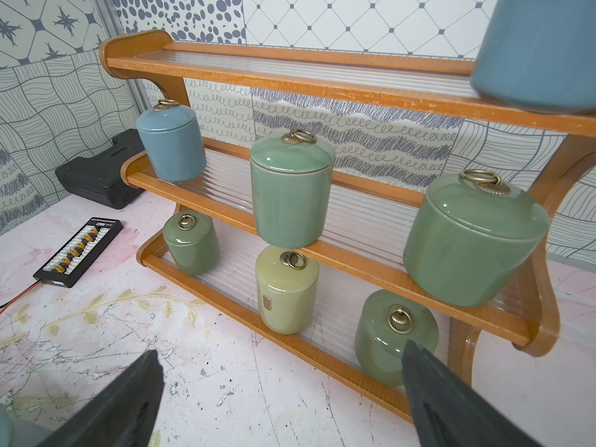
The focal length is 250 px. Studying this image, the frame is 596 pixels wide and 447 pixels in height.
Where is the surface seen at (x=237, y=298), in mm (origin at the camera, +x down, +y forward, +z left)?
(110, 389, 96)

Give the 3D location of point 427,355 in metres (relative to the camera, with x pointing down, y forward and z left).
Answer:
(0.040, 0.086, -0.042)

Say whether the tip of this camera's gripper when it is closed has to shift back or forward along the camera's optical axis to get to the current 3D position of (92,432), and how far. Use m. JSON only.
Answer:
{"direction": "back", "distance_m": 0.035}

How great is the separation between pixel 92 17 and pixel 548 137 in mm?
942

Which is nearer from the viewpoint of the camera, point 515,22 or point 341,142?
point 515,22

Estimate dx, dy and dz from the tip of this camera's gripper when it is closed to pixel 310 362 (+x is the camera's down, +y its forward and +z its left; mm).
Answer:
(112, 220, -21)

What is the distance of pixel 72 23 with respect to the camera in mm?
526

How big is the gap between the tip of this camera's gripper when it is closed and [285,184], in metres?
0.141

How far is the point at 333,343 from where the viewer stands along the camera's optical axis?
1.145ft

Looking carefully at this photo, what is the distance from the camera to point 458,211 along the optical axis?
0.182 meters

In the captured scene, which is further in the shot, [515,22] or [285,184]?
[285,184]

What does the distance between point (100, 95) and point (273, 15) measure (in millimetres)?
509

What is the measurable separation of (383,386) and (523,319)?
157mm

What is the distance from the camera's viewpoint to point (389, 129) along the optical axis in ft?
1.570

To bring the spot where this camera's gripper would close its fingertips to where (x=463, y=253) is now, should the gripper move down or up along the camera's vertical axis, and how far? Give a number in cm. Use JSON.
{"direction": "up", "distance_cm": 3.0}

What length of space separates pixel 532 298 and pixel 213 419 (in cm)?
33.3

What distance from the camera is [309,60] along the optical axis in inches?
10.59

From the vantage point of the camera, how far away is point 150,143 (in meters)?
0.302

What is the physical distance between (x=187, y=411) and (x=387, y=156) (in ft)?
1.650

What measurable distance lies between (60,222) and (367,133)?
0.677 metres

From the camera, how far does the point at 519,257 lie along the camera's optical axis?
0.179 metres

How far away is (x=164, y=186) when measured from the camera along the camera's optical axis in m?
0.331

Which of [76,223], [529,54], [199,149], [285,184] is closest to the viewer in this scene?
[529,54]

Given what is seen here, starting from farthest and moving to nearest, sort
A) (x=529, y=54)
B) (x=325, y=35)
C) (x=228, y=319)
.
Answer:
(x=325, y=35) > (x=228, y=319) > (x=529, y=54)

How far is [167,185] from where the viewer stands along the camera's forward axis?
1.096 feet

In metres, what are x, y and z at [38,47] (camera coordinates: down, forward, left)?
(-0.350, 0.485, 0.553)

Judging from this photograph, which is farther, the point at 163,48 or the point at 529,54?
the point at 163,48
